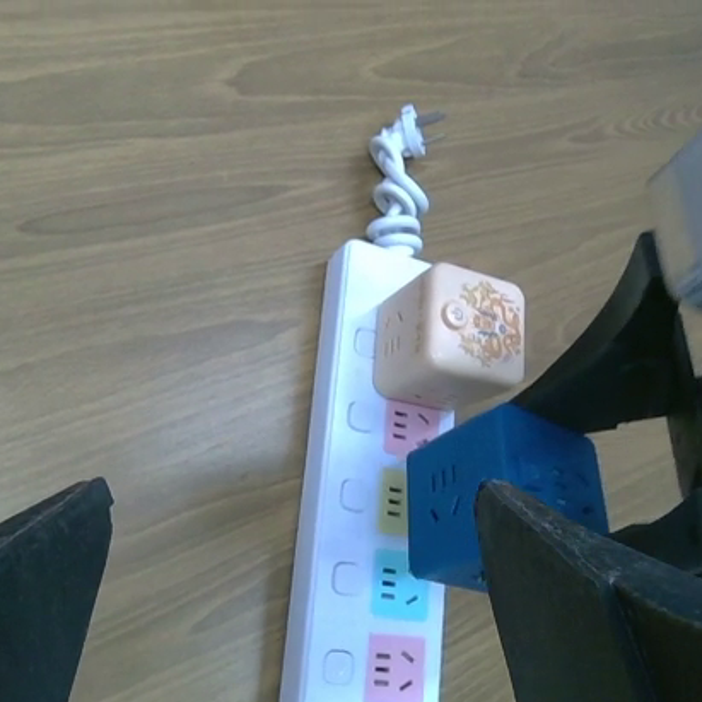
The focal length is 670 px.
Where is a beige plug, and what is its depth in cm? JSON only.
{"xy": [448, 333], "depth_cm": 31.3}
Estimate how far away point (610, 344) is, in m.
0.232
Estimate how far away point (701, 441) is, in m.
0.207
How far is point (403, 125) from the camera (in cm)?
41.5
